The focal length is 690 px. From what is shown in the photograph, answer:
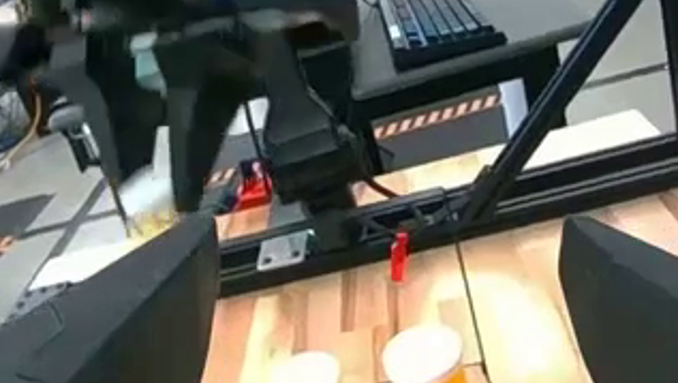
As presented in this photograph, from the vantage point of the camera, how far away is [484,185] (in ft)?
2.190

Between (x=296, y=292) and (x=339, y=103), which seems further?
(x=339, y=103)

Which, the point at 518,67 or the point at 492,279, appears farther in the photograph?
the point at 518,67

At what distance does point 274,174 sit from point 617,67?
249.5 cm

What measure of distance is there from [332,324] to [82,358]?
0.575 metres

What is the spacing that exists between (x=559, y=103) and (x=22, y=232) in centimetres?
309.8

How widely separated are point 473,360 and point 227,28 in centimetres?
35.1

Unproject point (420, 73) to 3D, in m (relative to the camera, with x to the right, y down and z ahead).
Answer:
(0.110, -0.161, 0.936)

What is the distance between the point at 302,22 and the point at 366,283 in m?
0.417

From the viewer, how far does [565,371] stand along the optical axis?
20.05 inches

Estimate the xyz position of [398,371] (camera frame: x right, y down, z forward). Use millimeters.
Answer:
(33, 100, 400)

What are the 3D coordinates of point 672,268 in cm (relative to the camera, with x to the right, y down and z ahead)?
(4.1, 0.9, 8.6)

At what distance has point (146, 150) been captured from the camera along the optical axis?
333 millimetres

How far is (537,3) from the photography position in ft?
3.353

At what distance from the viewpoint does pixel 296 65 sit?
62.9 centimetres

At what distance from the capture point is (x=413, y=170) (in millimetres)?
829

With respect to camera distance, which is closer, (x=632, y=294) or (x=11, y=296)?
(x=632, y=294)

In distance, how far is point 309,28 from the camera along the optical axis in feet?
1.030

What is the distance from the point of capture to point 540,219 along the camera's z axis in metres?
0.674

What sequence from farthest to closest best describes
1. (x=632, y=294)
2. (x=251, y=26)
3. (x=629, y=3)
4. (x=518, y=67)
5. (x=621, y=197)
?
1. (x=518, y=67)
2. (x=621, y=197)
3. (x=629, y=3)
4. (x=251, y=26)
5. (x=632, y=294)

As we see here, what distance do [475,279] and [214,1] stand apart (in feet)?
1.321

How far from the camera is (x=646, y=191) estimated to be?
65.8 cm

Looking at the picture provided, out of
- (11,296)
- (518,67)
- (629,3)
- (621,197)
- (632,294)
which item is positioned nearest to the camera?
(632,294)
